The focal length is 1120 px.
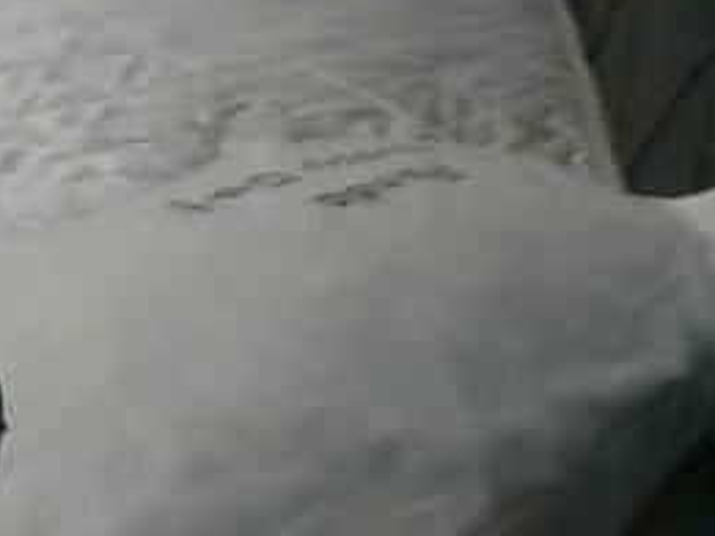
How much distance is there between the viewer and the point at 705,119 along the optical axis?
2.322ft

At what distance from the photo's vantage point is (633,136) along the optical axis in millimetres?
894

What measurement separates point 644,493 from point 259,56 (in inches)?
28.64

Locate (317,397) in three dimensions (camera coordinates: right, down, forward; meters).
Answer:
(-0.014, 0.045, 0.381)

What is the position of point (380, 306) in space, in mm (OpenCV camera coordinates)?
(9, 15, 426)

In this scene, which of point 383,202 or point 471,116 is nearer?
point 383,202

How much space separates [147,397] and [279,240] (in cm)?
11.4

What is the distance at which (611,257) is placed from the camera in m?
0.50

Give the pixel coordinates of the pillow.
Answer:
[309, 449]

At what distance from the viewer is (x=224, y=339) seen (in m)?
0.40

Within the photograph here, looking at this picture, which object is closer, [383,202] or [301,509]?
[301,509]

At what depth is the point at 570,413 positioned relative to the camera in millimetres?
433

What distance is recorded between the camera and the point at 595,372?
453 millimetres

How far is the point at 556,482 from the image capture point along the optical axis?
414 millimetres

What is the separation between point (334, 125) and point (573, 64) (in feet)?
0.95

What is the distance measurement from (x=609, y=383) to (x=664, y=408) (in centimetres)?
3.6

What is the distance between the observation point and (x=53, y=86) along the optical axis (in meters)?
1.01

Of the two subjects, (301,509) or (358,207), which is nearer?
(301,509)
